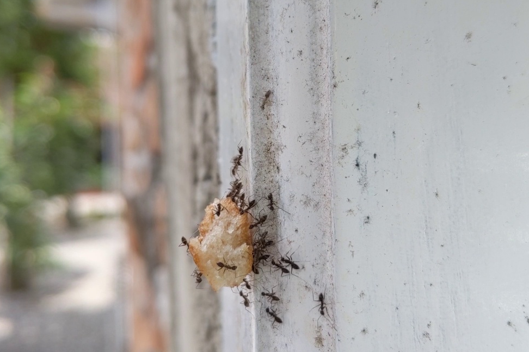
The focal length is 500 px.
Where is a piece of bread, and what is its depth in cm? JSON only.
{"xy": [223, 245], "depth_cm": 8.0}
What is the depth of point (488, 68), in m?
0.069
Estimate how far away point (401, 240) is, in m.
0.072
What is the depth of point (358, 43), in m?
0.073
